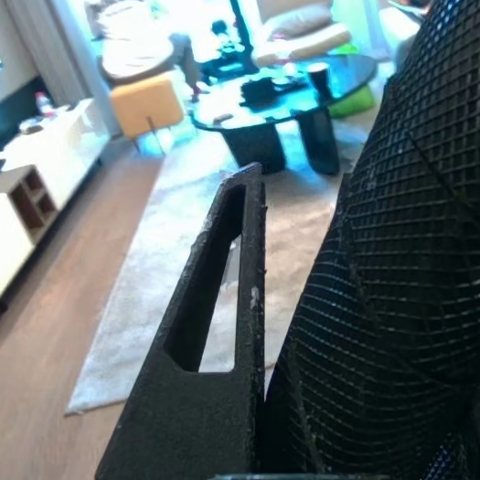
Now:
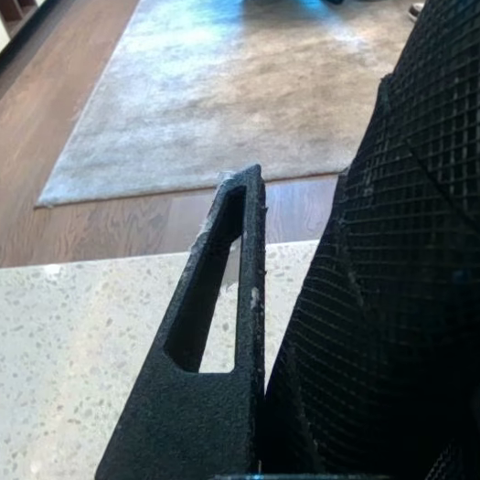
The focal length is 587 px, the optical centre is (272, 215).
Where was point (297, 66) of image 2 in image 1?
[304, 241]
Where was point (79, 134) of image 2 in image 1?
[103, 333]
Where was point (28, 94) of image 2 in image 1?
[53, 296]
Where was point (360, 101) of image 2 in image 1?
hidden
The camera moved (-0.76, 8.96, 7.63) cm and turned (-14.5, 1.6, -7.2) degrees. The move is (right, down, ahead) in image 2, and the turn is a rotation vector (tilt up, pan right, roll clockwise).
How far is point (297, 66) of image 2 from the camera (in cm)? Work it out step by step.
Same point in image 1: (304, 241)
Lens distortion: small
Corrected for the turn = (304, 241) rotated by (14.5, -1.6, 7.2) degrees = (294, 94)
Shift in y = 94 - 66 = 28 px
Pixels from centre = 94 - 215 = -121 px
Depth = (focal length · move down - pixels from centre · move ahead) / shift = (587 · 8.96 - (-121) · 7.63) / 28 = (5259.52 - (-923.23)) / 28 = 6182.75 / 28 = 220.8 cm
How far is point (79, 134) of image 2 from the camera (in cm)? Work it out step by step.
Same point in image 1: (103, 333)
Lens distortion: small
Corrected for the turn = (103, 333) rotated by (14.5, -1.6, 7.2) degrees = (83, 161)
Shift in y = 161 - 134 = 27 px
Pixels from centre = 161 - 215 = -54 px
Depth = (focal length · move down - pixels from centre · move ahead) / shift = (587 · 8.96 - (-54) · 7.63) / 27 = (5259.52 - (-412.02)) / 27 = 5671.54 / 27 = 210.1 cm
